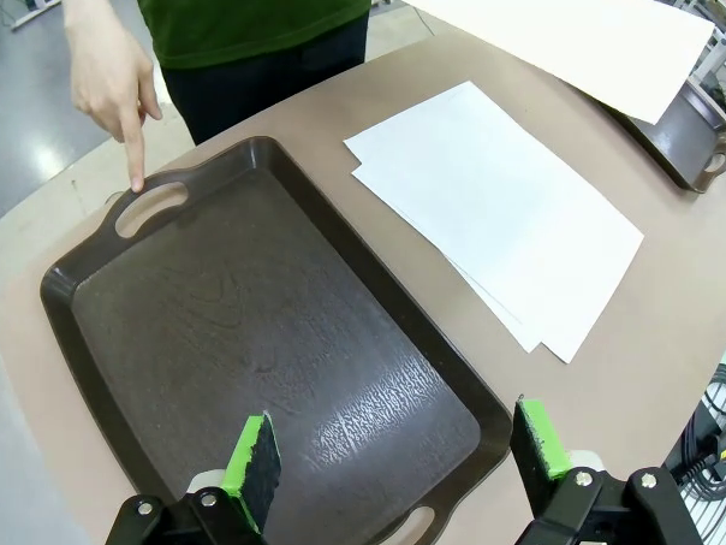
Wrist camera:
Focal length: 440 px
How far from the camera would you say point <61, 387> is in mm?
Depth: 335 mm.

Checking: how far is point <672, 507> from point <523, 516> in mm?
That's roughly 320 mm.

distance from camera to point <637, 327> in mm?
It's roughly 420 mm from the lens.

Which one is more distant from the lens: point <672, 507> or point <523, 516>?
I'd go with point <523, 516>.

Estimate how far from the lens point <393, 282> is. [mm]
Depth: 381 mm.

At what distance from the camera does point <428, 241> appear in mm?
About 430 mm.

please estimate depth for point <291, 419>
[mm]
Around 346 mm.

